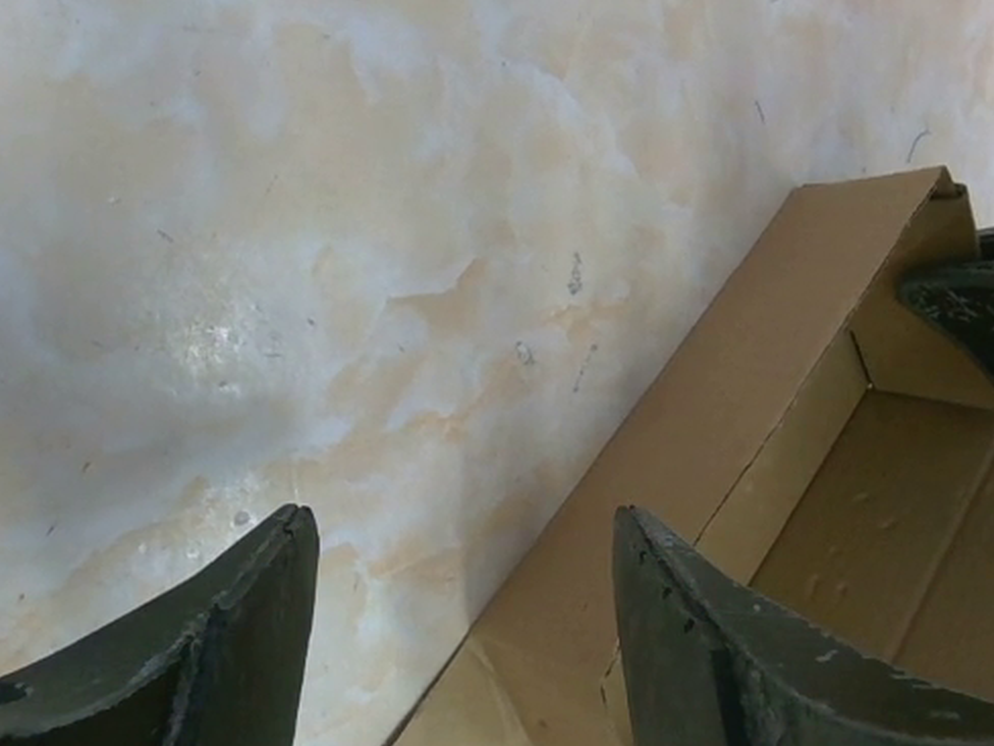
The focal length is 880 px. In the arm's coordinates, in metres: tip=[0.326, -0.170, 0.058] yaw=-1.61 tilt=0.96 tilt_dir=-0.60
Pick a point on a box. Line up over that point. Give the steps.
Box: pixel (817, 445)
Spot straight below the gripper: (328, 490)
Error right in the image ~ 0.195 m
Error up in the image ~ -0.006 m, ignoring height (the point only appears above the landing spot because of the viewpoint)
Image right, in the arm's axes = (cos(yaw), sin(yaw)) = (cos(-1.61), sin(-1.61)) = (-0.039, -0.999)
Image up, in the arm's axes = (-sin(yaw), cos(yaw)) = (0.999, -0.039)
Move = error right * image right + error up * image up = 0.195 * (-0.039, -0.999) + (-0.006) * (0.999, -0.039) = (-0.014, -0.195) m
Target = tip + move = (0.326, -0.170) + (-0.014, -0.195) = (0.312, -0.365) m
Distance to move = sqrt((-0.014)**2 + (-0.195)**2) = 0.196 m
Lined up before the move (within 0.02 m)? 0.196 >= 0.02, so no
